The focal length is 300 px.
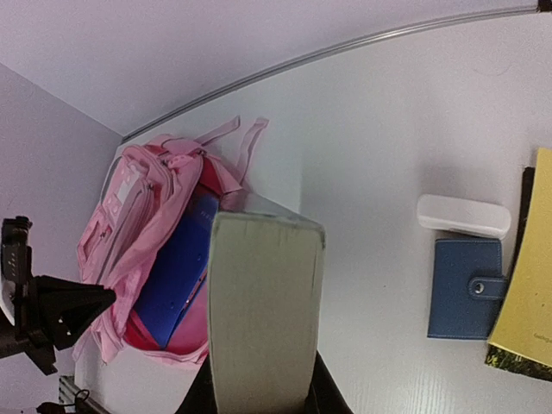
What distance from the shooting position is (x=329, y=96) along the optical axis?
1.461 ft

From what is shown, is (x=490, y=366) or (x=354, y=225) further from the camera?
(x=354, y=225)

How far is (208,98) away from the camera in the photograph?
65.9 cm

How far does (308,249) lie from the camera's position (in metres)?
0.062

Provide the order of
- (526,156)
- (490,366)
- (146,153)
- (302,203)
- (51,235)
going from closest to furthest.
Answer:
1. (490,366)
2. (526,156)
3. (302,203)
4. (146,153)
5. (51,235)

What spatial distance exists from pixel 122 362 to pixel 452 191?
0.648 m

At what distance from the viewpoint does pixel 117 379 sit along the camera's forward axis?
49.5 cm

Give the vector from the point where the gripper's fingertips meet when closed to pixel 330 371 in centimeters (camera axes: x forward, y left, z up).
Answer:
(21.1, -6.8, -13.9)

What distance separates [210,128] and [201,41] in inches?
7.08

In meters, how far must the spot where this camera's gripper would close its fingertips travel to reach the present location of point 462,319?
0.246

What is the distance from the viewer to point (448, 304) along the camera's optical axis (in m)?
0.253

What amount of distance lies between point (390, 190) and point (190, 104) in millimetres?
545

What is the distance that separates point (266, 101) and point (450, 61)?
32.2cm

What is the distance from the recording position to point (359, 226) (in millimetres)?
351

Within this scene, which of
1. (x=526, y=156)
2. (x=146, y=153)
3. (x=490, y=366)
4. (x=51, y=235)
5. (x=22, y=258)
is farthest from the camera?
(x=51, y=235)

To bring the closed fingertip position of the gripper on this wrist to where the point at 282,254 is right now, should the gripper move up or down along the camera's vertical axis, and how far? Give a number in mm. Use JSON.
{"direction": "up", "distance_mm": 42}

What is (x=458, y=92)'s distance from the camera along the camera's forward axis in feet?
1.076

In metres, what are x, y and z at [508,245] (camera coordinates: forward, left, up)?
(0.244, -0.254, -0.040)

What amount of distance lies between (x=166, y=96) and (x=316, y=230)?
28.94 inches

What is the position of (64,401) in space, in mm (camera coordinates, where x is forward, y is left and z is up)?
(564, 570, -538)

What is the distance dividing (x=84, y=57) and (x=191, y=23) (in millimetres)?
292

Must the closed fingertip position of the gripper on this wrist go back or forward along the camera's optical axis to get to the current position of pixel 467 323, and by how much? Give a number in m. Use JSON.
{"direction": "forward", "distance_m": 0.141}

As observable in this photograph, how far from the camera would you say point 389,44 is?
1.360 ft

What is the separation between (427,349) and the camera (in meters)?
0.259

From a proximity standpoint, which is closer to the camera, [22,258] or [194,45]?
[22,258]

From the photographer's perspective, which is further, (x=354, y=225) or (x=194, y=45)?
(x=194, y=45)

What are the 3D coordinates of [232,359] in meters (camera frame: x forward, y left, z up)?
(0.061, 0.008, -0.034)
